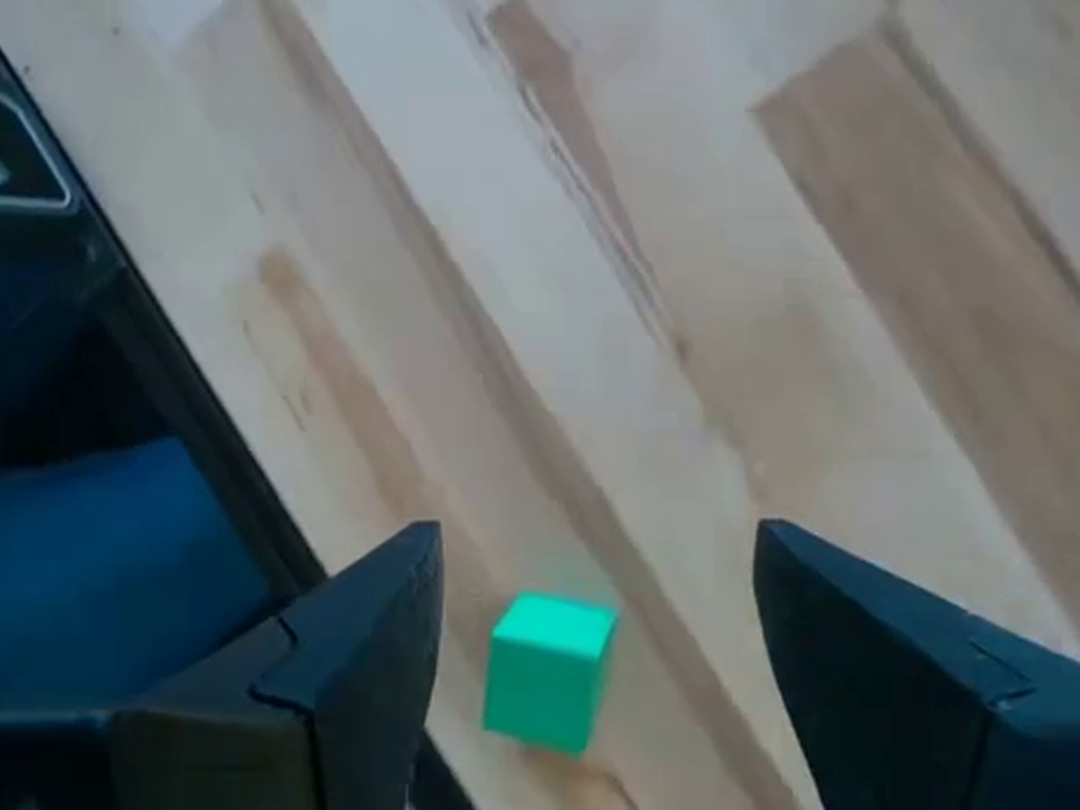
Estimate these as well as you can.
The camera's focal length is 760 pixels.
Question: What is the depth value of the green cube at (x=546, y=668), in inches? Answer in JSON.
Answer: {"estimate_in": 7.9}

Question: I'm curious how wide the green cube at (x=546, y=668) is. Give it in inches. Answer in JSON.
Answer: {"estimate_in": 1.3}

